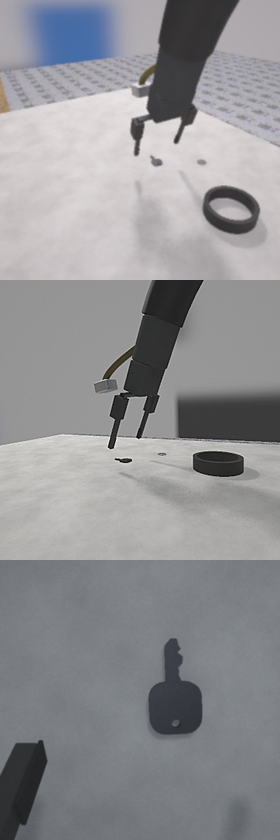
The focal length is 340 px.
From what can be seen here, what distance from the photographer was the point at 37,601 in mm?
149

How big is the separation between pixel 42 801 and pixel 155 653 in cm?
8.7

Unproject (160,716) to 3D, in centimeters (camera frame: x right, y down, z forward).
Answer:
(0.9, 0.7, 15.5)

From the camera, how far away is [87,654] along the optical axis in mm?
153

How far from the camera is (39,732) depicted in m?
0.16

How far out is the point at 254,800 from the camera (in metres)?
0.17

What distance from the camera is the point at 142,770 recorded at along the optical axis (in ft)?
0.53

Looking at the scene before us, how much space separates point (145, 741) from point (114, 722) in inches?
0.67

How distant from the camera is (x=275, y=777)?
16.6cm

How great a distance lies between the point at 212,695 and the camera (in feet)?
0.52

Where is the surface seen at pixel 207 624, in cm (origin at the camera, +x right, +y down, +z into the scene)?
(3.1, -3.4, 15.4)

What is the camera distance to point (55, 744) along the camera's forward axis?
0.520ft

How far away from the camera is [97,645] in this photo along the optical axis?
0.15 m

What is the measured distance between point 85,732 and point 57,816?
0.04m

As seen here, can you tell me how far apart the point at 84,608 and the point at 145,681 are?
1.66 inches

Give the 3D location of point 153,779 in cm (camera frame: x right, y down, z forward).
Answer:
(0.6, 3.8, 16.3)
